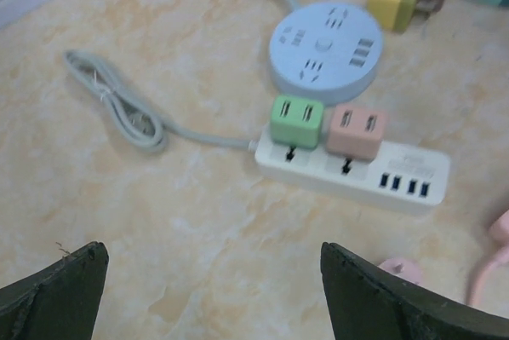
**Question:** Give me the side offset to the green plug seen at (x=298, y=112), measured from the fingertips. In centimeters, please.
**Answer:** Right by 6.7 cm

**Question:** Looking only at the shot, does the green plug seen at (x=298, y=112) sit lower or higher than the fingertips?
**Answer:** Higher

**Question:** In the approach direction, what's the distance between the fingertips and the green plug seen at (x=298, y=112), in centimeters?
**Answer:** 15.9 cm

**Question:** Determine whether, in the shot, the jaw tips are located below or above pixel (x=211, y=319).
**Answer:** Above

